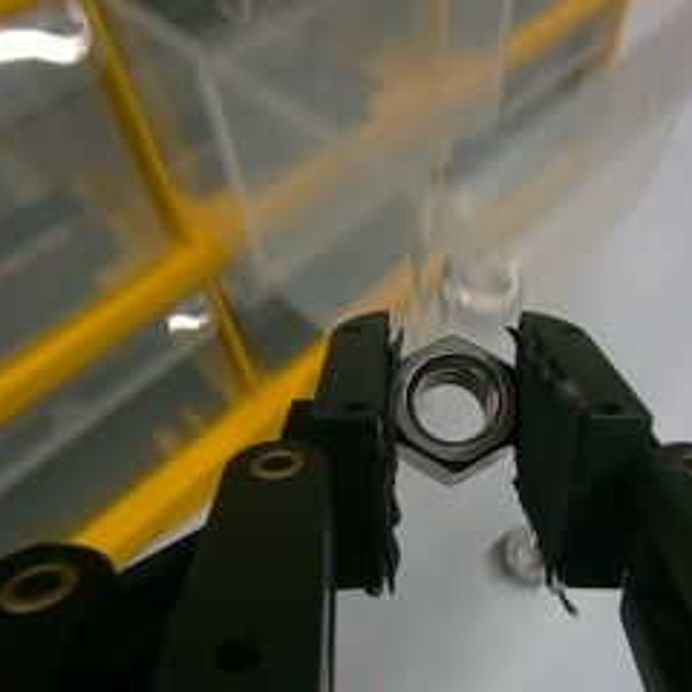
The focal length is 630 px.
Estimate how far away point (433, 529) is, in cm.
26.8
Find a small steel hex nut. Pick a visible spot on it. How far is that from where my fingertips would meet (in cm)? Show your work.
Where the fingertips would meet: at (448, 388), depth: about 11.4 cm
Small steel hex nut: at (451, 361), depth: about 9.9 cm
Ahead = object depth - fingertip depth = 9.9 - 11.4 = -1.5 cm
Right of the fingertips: about -0.1 cm
Down from the fingertips: about -0.5 cm
Total distance = sqrt(ahead^2 + right^2 + down^2) = sqrt((-1.5)^2 + (-0.1)^2 + (-0.5)^2) = 1.6 cm
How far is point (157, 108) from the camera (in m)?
0.157
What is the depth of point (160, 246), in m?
0.198
